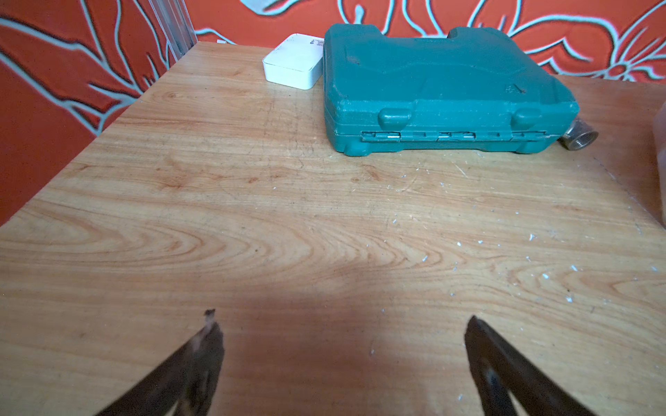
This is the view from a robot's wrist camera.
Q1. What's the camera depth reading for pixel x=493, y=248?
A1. roughly 7.3 inches

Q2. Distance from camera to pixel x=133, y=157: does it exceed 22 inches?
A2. no

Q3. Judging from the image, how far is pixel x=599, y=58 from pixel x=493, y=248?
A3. roughly 17.4 inches

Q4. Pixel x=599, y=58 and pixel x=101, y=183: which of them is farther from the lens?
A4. pixel x=599, y=58

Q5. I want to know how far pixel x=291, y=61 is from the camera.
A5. roughly 12.2 inches

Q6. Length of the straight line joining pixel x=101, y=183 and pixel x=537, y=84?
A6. roughly 16.3 inches

